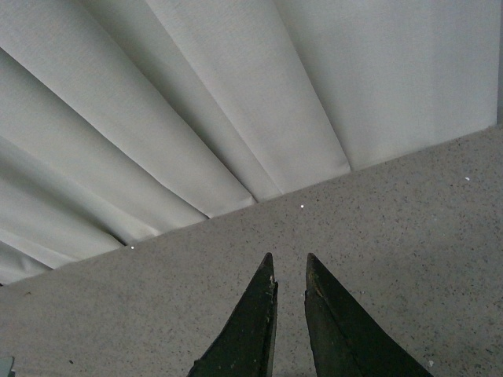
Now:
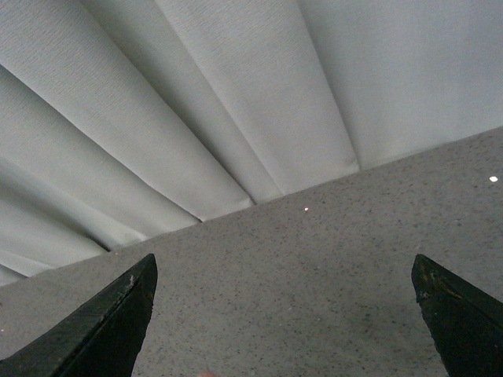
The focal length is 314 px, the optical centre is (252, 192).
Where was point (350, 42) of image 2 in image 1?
[334, 59]
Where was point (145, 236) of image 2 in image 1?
[158, 232]
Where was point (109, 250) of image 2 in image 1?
[126, 244]
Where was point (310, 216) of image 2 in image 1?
[305, 212]
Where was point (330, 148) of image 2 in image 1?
[322, 151]
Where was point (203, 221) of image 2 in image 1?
[211, 217]
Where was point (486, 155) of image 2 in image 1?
[462, 157]
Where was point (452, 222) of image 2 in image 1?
[429, 217]
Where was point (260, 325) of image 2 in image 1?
hidden
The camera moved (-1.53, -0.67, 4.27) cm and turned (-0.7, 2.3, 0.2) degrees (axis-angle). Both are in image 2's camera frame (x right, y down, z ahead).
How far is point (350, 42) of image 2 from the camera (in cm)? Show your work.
In image 1: (334, 59)
Lens distortion: small
Without the rotation = (334, 59) rotated by (0.7, -2.3, -0.2) degrees = (321, 55)
Parallax in x = 321 - 350 = -29 px
Pixels from centre = 321 - 252 = 69 px
Depth = (focal length * move right - pixels from centre * move ahead) / parallax = (314 * (-1.53) - 69 * 4.27) / (-29) = (-480.42 - 294.63) / (-29) = -775.05 / (-29) = 26.7 cm
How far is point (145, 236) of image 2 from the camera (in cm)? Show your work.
In image 1: (158, 232)
Lens distortion: small
Without the rotation = (158, 232) rotated by (0.7, -2.3, -0.2) degrees = (144, 229)
Parallax in y = 229 - 236 = -7 px, too small to triangulate
Depth ≈ 46.8 cm
